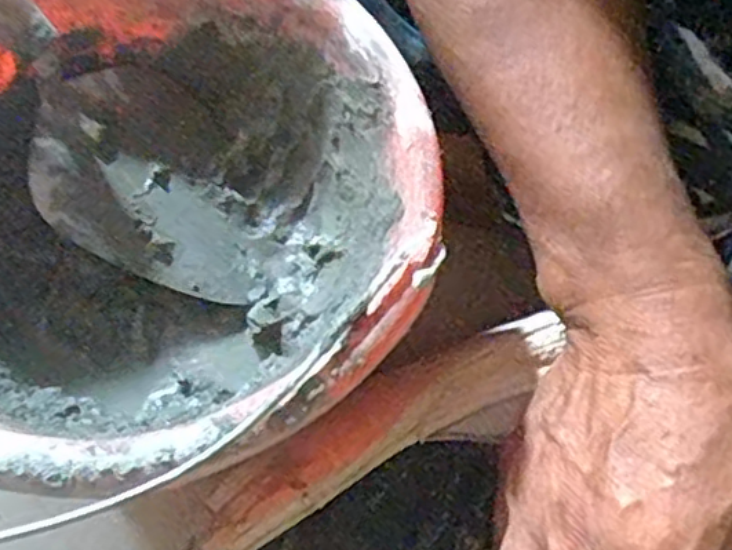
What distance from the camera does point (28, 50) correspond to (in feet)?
1.040

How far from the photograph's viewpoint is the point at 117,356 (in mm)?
375

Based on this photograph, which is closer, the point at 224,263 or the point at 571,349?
the point at 571,349

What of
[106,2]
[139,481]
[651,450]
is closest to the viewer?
[139,481]

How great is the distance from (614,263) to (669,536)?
9.2 cm

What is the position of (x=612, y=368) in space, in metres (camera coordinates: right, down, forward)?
(0.087, 0.033, 0.304)

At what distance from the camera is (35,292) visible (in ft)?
1.229

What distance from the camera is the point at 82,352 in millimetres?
371

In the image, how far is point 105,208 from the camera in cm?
36.5

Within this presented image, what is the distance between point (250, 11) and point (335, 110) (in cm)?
5.9

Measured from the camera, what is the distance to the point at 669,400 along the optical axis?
0.288 meters

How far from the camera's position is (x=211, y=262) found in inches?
15.13

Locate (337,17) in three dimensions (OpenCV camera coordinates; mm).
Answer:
(-12, -107, 330)

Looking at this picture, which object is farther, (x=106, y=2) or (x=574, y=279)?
(x=106, y=2)

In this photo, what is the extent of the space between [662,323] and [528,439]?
6.7cm

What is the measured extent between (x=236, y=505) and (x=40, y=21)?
21.0 cm

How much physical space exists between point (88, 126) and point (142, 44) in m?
0.049

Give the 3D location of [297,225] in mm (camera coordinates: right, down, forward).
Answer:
(-34, -25, 397)

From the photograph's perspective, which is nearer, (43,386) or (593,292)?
(593,292)

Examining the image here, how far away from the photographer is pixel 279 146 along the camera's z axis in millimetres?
392

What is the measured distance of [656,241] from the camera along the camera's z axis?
297 mm

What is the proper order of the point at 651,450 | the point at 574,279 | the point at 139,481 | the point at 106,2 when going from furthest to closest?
the point at 106,2 → the point at 574,279 → the point at 651,450 → the point at 139,481
